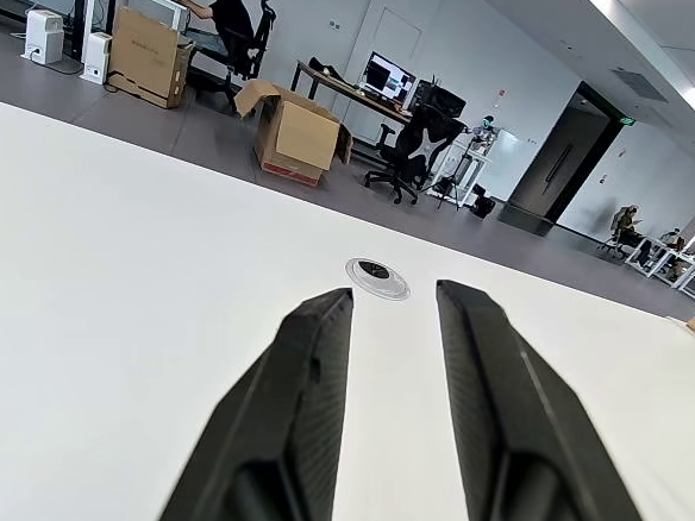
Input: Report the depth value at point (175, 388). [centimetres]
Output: 18.5 cm
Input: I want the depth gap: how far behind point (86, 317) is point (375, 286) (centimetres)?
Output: 16.9 cm
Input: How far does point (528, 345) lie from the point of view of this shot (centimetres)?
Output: 6.6 cm
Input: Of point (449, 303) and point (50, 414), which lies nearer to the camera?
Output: point (449, 303)
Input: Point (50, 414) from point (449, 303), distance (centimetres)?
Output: 17.3 cm
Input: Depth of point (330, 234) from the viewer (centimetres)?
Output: 44.2 cm
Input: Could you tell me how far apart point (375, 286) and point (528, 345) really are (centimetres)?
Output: 30.7 cm
